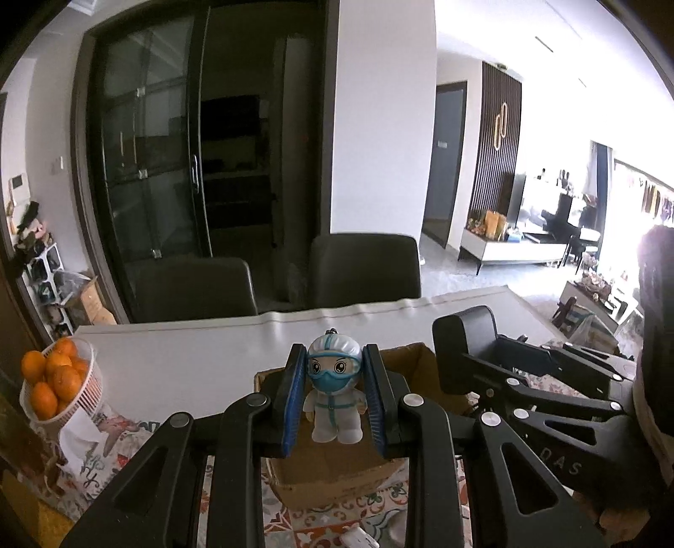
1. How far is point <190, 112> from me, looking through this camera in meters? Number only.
0.992
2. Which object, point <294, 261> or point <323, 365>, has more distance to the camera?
point <294, 261>
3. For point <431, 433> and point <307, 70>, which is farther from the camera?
point <307, 70>
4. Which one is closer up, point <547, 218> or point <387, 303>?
point <387, 303>
